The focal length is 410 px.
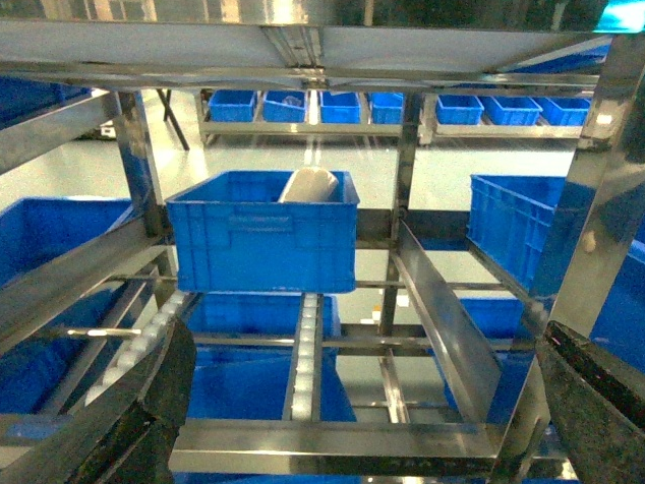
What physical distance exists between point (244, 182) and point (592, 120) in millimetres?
890

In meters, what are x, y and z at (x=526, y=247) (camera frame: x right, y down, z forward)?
(0.380, 0.011, 0.755)

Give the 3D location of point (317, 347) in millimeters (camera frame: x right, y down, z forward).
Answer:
(-6, 155, 602)

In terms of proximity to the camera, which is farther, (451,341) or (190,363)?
(451,341)

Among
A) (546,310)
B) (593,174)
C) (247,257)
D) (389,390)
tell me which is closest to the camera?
(593,174)

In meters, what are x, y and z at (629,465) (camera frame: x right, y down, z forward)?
(0.052, 0.038, 0.067)

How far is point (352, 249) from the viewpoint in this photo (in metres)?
0.715

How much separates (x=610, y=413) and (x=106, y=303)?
3.655 feet

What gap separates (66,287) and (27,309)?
89mm

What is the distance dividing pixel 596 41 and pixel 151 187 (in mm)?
977

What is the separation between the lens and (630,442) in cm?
6.7

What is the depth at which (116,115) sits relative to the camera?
3.057 feet

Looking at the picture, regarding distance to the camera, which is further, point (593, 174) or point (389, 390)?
point (389, 390)

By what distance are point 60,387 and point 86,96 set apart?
0.596 metres

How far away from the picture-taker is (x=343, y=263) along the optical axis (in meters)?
0.706

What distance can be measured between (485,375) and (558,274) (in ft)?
0.735

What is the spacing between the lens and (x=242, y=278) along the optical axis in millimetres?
707

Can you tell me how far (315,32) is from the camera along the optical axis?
0.861 feet

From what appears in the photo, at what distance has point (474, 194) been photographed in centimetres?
102.8

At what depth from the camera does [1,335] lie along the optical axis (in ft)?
2.061

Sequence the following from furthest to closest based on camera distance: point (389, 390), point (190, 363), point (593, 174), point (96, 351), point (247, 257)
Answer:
1. point (389, 390)
2. point (96, 351)
3. point (247, 257)
4. point (593, 174)
5. point (190, 363)

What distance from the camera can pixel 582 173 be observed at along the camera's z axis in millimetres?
276

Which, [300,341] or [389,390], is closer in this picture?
[300,341]
